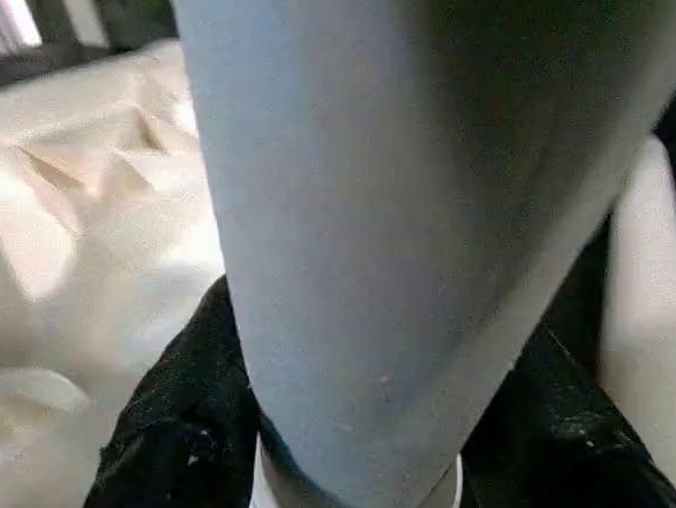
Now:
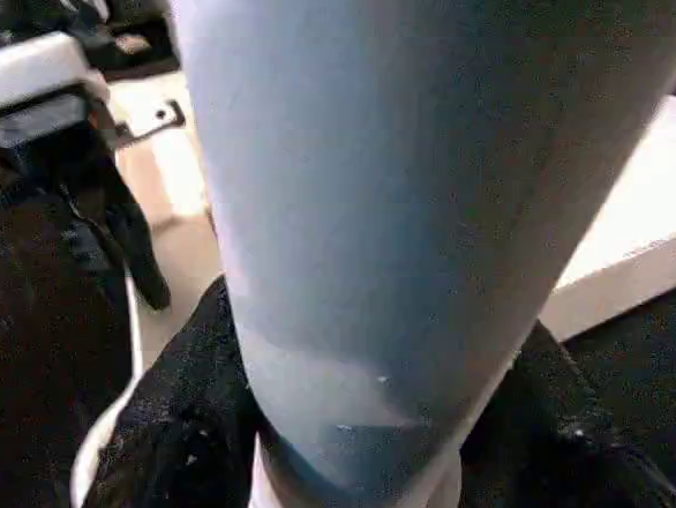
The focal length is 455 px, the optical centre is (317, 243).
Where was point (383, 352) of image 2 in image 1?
moved
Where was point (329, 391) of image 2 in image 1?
moved
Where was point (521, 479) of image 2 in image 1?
on the gripper
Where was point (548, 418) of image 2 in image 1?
on the gripper
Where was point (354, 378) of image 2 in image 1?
moved
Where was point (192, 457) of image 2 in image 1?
on the gripper
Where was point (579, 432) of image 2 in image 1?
on the gripper
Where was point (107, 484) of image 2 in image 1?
on the gripper
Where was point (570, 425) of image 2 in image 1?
on the gripper
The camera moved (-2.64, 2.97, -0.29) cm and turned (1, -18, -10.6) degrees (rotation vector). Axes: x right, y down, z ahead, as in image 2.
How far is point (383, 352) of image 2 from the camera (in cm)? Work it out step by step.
Same point in image 1: it moved, so can't triangulate
Depth by eye: about 5.8 cm
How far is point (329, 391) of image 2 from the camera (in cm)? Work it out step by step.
Same point in image 1: it moved, so can't triangulate
Depth by eye: about 6.5 cm
